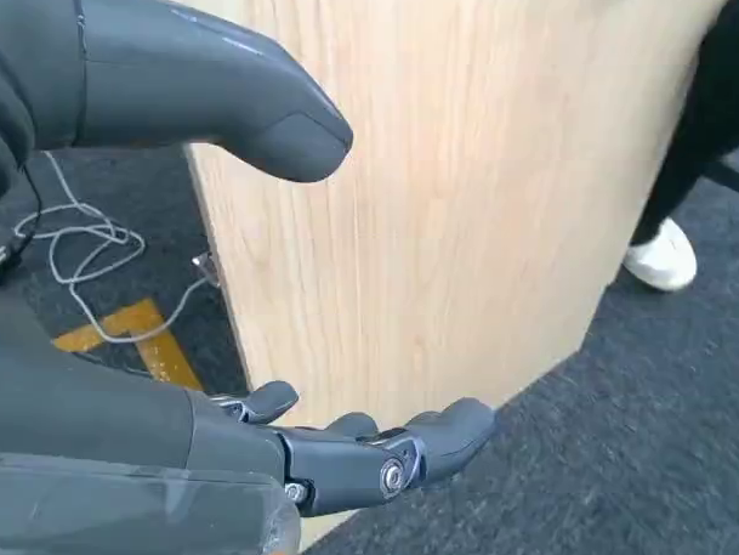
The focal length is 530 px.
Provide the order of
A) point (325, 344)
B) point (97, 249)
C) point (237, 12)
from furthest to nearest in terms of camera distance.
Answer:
1. point (97, 249)
2. point (325, 344)
3. point (237, 12)

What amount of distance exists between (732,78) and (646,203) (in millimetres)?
243

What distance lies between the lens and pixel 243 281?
38.2cm

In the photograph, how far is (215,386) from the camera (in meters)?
0.942

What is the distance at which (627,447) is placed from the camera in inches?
33.54

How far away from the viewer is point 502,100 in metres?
0.446

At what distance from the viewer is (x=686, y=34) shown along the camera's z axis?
0.571 m

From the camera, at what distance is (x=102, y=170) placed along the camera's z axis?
144.1 centimetres

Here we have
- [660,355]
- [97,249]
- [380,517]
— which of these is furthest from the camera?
[97,249]

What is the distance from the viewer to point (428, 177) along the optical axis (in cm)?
44.4

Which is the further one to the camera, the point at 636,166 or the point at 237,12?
the point at 636,166

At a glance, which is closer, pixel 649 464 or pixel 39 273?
pixel 649 464

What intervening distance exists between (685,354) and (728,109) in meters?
0.538

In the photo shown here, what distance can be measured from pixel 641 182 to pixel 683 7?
242 mm

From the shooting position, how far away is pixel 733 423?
89.4 centimetres

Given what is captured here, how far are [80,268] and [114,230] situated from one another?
5.53 inches

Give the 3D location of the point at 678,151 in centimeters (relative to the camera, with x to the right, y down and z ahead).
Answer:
(41.4, -16.9, 71.2)

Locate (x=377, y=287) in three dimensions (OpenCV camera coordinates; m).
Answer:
(0.007, 0.009, 0.487)

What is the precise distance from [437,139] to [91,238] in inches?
42.39

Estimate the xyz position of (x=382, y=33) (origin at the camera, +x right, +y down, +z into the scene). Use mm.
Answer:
(8, -156, 336)

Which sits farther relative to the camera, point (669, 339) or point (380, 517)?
point (669, 339)

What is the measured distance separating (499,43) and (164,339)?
847 mm

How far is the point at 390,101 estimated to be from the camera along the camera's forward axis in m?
0.372
